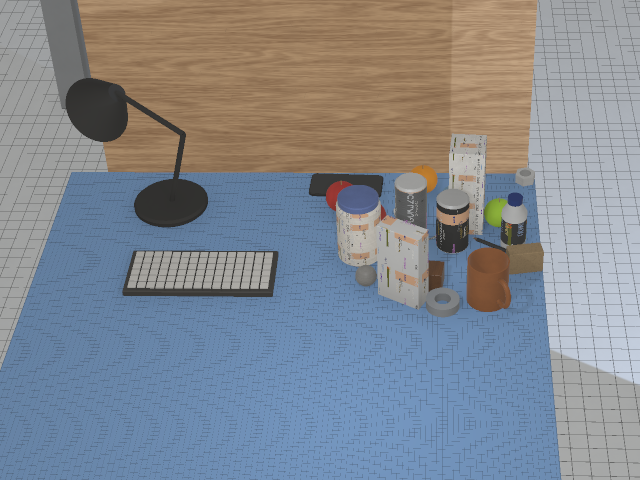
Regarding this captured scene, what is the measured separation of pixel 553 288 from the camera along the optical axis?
367.8 centimetres

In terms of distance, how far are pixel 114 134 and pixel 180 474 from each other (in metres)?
0.848

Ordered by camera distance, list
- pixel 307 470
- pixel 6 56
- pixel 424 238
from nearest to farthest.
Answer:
1. pixel 307 470
2. pixel 424 238
3. pixel 6 56

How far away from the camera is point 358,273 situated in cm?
266.6

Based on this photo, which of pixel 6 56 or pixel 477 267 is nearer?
pixel 477 267

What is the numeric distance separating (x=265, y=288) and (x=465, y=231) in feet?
1.379

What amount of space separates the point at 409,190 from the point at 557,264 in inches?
45.17

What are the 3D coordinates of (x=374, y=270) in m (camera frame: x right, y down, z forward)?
(0.108, 0.060, 2.671)

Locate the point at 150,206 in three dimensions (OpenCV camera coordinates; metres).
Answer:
(-0.363, -0.072, 2.896)

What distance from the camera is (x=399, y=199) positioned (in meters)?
2.750

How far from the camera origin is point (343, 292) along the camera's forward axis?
2.676m

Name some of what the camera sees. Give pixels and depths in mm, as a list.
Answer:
- can [411,199]: 2737 mm
- box [403,261]: 2571 mm

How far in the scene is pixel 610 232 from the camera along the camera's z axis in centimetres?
385.3

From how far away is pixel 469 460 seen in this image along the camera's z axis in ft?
7.612

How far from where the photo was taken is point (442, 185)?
2.935 metres

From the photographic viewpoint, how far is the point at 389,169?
3360 millimetres

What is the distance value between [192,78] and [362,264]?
0.775m

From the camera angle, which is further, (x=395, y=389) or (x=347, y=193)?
(x=347, y=193)
